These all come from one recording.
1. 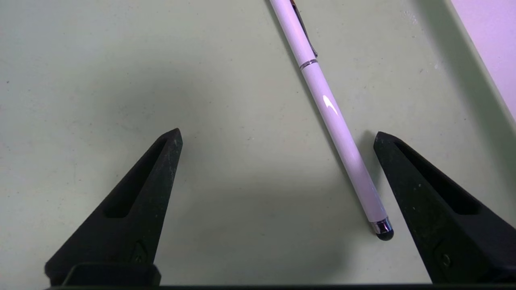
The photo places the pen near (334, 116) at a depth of 5 inches.
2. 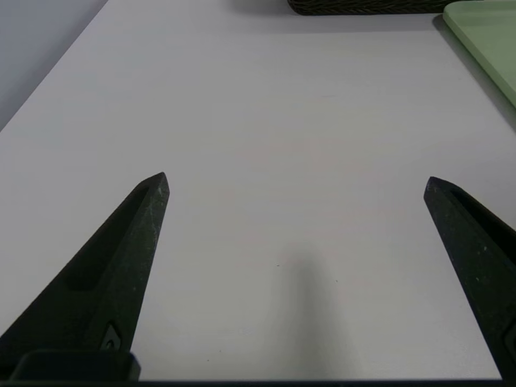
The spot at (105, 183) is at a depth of 10 inches.
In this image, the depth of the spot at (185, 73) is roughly 13 inches.
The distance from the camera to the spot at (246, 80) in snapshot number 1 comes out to 5 inches.
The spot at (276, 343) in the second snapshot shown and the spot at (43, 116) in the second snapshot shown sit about 11 inches from each other.
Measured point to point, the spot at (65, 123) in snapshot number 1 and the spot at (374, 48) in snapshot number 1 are 7 inches apart.
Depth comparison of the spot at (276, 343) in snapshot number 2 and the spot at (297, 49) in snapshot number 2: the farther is the spot at (297, 49) in snapshot number 2.
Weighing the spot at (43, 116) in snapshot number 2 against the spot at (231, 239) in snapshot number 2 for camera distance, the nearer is the spot at (231, 239) in snapshot number 2.
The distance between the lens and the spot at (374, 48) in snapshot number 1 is 5 inches.
